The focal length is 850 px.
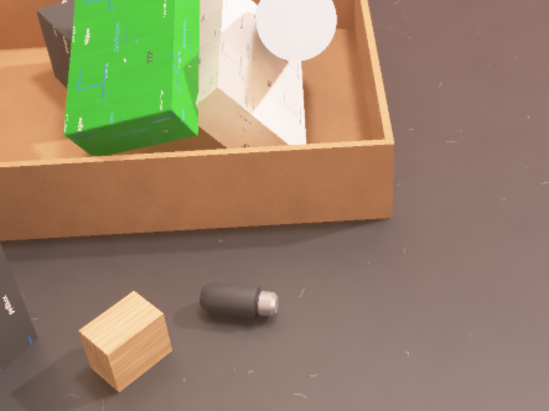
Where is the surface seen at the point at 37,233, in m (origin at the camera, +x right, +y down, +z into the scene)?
(-0.190, 0.022, 0.691)

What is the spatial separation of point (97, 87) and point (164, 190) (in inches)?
3.70

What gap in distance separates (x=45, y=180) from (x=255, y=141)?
0.166m

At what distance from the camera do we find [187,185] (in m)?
0.659

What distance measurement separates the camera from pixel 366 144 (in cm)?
63.6

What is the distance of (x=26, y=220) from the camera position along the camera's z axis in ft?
2.237

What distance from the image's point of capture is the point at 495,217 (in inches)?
26.62

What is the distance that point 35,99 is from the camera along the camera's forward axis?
84.0 cm

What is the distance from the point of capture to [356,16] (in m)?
0.870

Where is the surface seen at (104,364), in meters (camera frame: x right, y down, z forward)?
(-0.111, 0.105, 0.563)

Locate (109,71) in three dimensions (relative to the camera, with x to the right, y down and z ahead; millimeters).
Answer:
(-127, -103, 662)

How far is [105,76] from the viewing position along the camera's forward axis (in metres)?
0.662

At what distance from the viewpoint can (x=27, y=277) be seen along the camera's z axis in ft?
2.172

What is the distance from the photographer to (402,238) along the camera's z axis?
666 mm
